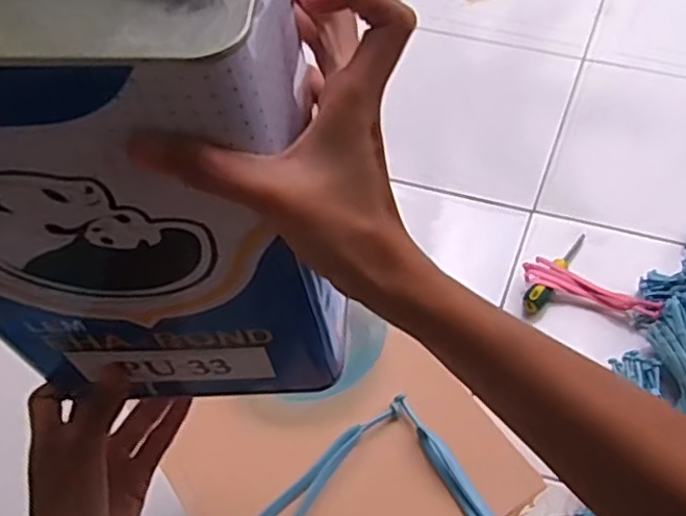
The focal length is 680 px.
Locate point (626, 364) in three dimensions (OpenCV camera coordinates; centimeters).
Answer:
(35.7, 13.4, 79.2)

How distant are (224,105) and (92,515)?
24.7 cm

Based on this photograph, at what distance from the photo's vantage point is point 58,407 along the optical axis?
43.5 cm

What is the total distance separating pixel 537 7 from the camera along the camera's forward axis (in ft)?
4.525

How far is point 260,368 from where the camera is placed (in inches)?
15.31

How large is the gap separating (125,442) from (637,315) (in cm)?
65.7

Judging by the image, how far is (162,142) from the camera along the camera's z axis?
0.802 ft

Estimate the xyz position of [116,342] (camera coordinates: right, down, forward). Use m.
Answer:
(-0.109, 0.043, 0.372)

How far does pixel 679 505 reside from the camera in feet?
0.916

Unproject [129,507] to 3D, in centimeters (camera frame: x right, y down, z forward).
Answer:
(-11.5, 14.2, 41.4)

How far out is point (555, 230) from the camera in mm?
945

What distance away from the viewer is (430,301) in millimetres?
289

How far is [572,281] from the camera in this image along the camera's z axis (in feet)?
2.857

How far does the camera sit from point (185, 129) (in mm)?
248

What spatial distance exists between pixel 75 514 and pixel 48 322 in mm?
102
